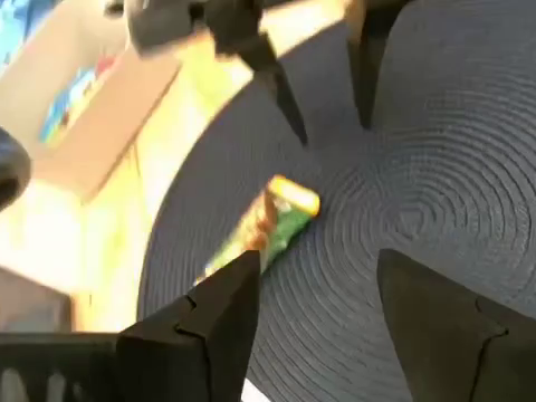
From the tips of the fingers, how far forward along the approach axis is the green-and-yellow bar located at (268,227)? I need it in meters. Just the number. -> 0.099
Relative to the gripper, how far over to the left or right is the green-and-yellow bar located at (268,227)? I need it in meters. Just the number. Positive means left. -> +0.022
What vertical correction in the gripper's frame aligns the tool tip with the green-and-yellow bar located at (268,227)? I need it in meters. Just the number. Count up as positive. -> -0.030
